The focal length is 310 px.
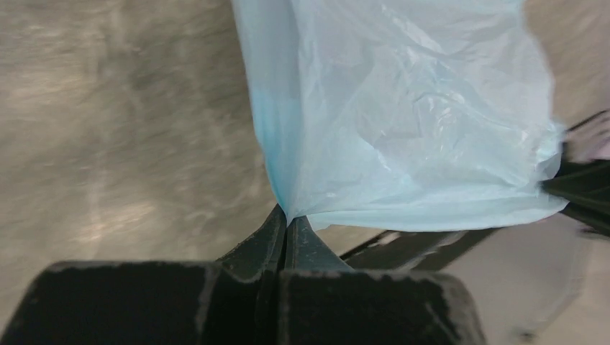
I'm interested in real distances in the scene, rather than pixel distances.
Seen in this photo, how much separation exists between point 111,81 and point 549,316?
112.3cm

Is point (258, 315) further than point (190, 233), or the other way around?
point (190, 233)

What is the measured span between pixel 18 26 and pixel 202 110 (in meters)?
0.12

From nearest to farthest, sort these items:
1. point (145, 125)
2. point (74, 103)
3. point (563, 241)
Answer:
1. point (74, 103)
2. point (145, 125)
3. point (563, 241)

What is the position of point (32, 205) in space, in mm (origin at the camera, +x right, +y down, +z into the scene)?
(-195, 22, 221)

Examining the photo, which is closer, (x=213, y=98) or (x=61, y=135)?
(x=61, y=135)

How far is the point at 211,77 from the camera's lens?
26.0 cm

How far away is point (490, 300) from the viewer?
62.8 centimetres

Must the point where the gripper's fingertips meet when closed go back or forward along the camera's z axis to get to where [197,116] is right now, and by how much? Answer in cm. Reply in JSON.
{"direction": "forward", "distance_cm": 11.3}

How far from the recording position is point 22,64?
0.657 feet

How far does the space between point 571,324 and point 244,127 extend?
1.23 metres

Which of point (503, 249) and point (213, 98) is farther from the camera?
point (503, 249)

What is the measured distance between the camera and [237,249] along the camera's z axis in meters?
0.09

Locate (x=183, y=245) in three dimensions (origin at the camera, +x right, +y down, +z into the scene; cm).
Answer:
(-11.1, 6.5, 28.4)

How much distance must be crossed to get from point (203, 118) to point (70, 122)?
3.68 inches

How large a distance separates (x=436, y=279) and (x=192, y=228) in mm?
279

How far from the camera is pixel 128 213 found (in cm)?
25.4

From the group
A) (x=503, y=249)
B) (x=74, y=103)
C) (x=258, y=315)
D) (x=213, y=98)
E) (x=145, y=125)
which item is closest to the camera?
(x=258, y=315)

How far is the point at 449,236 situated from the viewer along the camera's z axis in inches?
19.31

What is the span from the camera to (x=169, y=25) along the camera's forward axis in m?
0.23

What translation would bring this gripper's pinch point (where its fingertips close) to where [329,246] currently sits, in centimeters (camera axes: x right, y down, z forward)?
(3.6, 6.9, 22.5)

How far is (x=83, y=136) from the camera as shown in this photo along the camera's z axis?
22.6 cm

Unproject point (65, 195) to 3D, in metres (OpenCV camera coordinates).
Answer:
(-0.178, 0.016, 0.229)

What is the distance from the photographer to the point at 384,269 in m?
0.43

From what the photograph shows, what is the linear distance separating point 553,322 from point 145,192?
111.4 centimetres

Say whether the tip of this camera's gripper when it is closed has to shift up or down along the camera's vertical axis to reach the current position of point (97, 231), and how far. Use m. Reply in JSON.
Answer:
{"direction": "down", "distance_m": 0.028}

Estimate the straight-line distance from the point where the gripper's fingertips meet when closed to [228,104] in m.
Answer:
0.16
